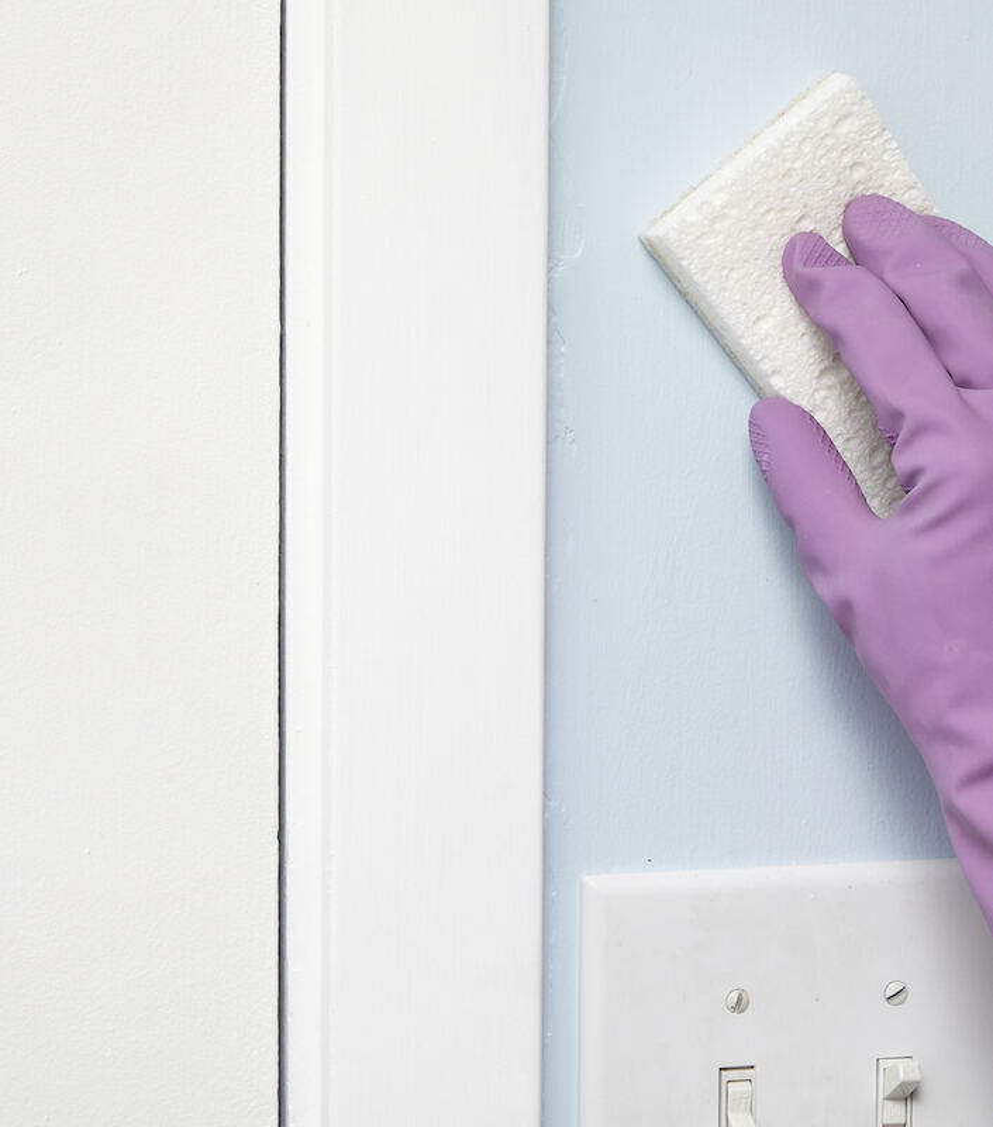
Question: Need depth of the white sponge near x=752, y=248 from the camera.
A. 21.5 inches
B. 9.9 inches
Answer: A

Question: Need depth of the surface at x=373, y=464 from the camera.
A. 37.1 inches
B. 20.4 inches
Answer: B

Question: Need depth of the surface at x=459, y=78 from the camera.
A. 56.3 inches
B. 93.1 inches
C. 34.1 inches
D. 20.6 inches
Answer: D

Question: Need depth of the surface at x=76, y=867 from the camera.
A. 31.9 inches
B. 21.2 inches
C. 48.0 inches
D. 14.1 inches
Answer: B

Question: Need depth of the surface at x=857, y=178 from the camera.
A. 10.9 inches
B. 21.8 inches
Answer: B

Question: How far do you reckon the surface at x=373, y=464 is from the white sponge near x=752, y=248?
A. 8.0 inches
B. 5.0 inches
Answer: B

